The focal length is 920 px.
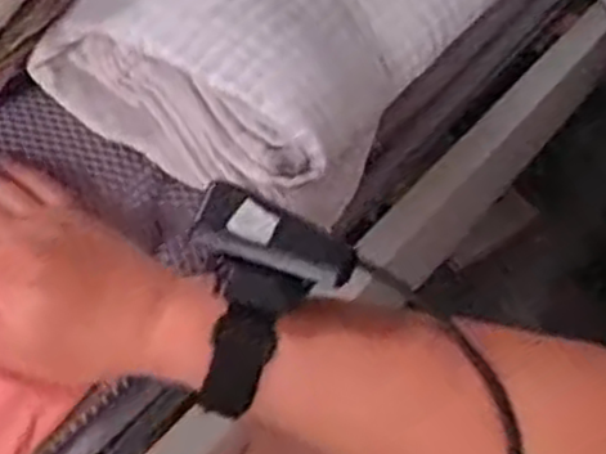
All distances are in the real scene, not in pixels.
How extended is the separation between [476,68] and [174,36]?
0.22 meters

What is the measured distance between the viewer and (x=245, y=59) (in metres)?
0.43

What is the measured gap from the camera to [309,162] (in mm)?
442

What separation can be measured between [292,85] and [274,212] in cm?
7.7

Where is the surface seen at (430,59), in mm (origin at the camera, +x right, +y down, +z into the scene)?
(67, -93, 523)

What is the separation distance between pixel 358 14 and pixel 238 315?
0.632 feet

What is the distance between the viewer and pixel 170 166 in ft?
1.57

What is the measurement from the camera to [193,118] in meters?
0.47

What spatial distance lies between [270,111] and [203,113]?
0.05 m

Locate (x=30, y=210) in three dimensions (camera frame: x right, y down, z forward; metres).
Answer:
(-0.135, -0.008, 0.440)

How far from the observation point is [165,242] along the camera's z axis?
0.47 m

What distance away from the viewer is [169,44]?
0.43 metres

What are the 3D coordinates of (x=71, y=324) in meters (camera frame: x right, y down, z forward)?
(-0.105, 0.044, 0.406)

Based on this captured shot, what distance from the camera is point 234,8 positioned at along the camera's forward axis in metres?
0.45

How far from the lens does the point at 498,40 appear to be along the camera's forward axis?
57.8 centimetres

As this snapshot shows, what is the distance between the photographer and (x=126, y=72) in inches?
19.72

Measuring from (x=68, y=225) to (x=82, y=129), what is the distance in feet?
0.26
